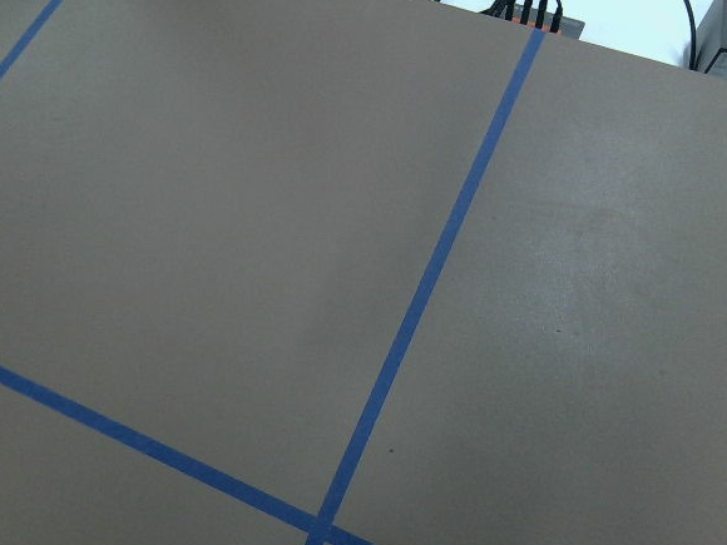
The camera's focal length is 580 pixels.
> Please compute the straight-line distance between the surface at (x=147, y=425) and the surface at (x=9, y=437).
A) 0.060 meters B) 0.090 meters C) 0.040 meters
B)
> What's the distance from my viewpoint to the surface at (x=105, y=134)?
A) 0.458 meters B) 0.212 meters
A)
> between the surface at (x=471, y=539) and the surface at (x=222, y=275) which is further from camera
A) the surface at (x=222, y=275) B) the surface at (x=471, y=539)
A)
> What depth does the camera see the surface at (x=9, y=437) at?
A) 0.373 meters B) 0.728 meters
A)
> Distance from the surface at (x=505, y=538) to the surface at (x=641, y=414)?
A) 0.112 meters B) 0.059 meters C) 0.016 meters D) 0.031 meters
A)
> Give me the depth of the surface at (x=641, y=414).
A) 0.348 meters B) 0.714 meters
A)
